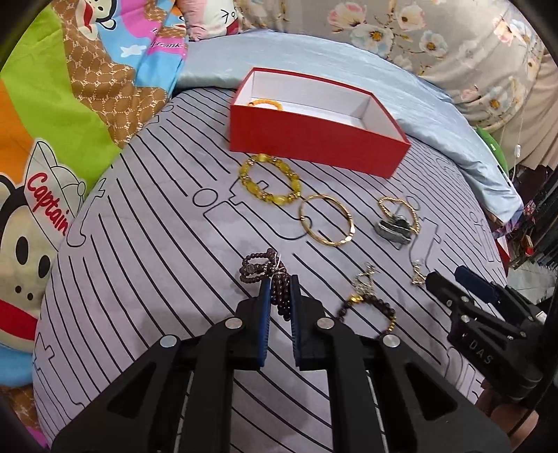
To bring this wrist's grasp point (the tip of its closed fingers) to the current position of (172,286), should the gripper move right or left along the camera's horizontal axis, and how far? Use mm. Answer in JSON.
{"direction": "left", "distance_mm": 88}

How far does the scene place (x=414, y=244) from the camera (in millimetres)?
219

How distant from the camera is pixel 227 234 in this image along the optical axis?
190 mm

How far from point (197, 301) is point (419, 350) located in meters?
0.212

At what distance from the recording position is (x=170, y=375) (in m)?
0.048

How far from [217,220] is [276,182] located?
80mm

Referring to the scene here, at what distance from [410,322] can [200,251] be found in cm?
21.1

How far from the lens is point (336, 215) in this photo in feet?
0.731

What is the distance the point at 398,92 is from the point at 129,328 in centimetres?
81.6

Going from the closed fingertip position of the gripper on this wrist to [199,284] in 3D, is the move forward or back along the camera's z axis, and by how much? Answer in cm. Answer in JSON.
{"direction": "forward", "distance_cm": 3.1}

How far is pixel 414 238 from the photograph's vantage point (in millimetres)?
224

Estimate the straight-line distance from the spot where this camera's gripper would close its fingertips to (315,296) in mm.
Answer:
57

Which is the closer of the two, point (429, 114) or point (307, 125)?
point (307, 125)

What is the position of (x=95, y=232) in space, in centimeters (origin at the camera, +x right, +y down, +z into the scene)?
(-19.0, 0.7, 16.1)

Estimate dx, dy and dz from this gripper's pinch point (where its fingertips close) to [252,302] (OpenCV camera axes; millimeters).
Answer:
(-12, 1, -34)

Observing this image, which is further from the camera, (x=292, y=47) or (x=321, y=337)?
(x=292, y=47)

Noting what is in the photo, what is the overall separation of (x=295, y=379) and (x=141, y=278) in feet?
0.493

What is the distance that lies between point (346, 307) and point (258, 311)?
0.110m

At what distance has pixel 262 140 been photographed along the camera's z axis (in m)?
0.239

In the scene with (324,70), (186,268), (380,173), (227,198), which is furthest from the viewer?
(324,70)

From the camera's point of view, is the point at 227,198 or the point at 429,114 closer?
the point at 227,198

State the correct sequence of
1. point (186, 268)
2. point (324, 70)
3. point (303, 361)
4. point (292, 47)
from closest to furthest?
point (303, 361), point (186, 268), point (324, 70), point (292, 47)

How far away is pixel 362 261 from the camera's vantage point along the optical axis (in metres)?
0.197

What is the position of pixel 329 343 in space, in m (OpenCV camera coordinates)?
(0.018, 0.043, 0.069)

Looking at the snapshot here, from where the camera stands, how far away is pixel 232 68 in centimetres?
35.2

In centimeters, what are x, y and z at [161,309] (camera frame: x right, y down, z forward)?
(-9.4, 6.7, 14.3)

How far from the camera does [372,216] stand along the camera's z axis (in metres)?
0.229
